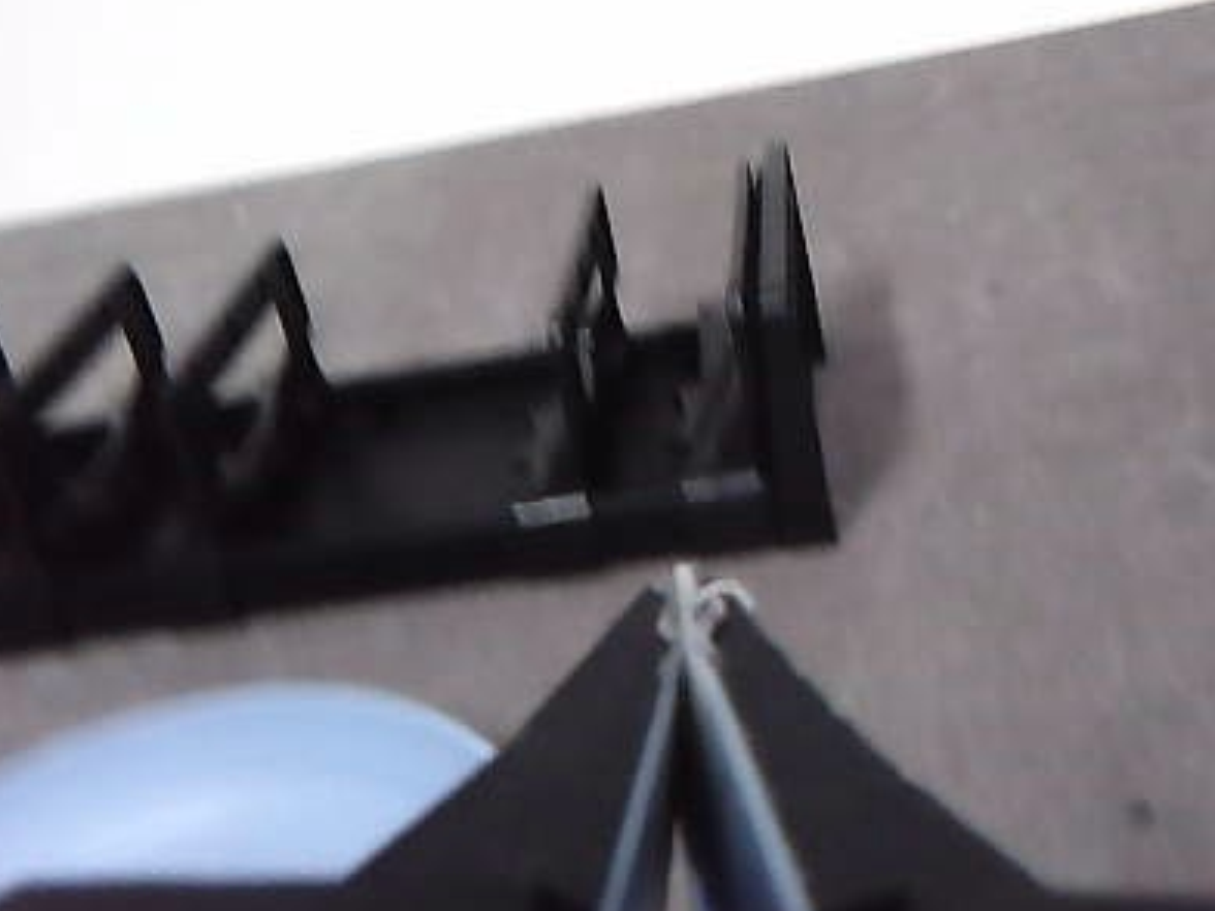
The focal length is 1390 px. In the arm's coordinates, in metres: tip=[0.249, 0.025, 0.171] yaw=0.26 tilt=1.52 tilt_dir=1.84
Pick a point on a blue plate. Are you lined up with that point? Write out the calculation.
Blue plate: at (147, 850)
Going straight down, the gripper lands: below the image
Offset right in the image ~ -0.159 m
Offset up in the image ~ 0.143 m
Image right, in the arm's axes = (cos(yaw), sin(yaw)) = (cos(0.26), sin(0.26)) = (0.966, 0.257)
Image up, in the arm's axes = (-sin(yaw), cos(yaw)) = (-0.257, 0.966)
Move = offset right * image right + offset up * image up = -0.159 * (0.966, 0.257) + 0.143 * (-0.257, 0.966) = (-0.190, 0.097) m
Target = tip + move = (0.249, 0.025) + (-0.190, 0.097) = (0.059, 0.122) m
Length of the move = sqrt((-0.190)**2 + 0.097**2) = 0.213 m
Lined up (within 0.02 m)? 0.213 >= 0.02, so no
